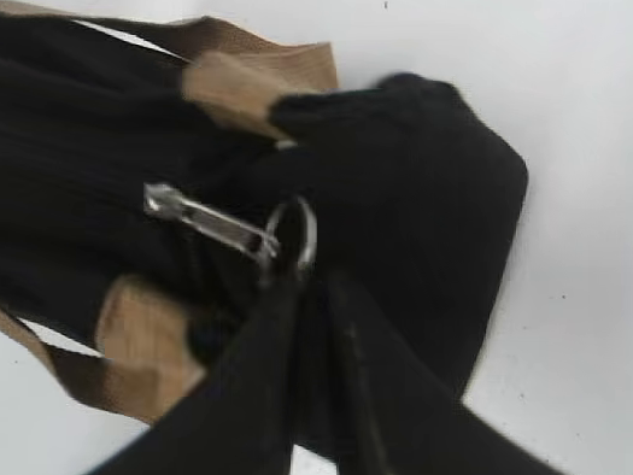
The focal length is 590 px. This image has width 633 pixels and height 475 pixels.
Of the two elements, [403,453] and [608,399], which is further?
[608,399]

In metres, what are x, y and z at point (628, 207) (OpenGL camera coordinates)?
(0.144, 0.014, -0.275)

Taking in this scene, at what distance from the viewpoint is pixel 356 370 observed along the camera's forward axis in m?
0.085

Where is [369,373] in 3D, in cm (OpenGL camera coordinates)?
(0.7, -1.9, -8.4)

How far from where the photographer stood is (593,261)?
27.8 cm

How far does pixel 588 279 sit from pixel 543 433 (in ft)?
0.242

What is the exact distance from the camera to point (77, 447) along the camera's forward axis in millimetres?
361

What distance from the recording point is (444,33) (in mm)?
309

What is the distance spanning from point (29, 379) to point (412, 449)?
0.369 m

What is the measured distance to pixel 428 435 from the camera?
7.0cm

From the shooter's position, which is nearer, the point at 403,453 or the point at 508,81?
the point at 403,453

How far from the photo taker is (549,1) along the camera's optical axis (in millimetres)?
295

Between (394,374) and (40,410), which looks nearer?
(394,374)

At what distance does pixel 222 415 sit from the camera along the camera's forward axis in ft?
0.243

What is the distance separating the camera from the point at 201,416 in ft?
0.242

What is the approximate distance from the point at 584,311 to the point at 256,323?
0.737 feet

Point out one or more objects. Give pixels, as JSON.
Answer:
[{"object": "zipper", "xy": [226, 229]}]

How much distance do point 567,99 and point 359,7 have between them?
0.122 meters
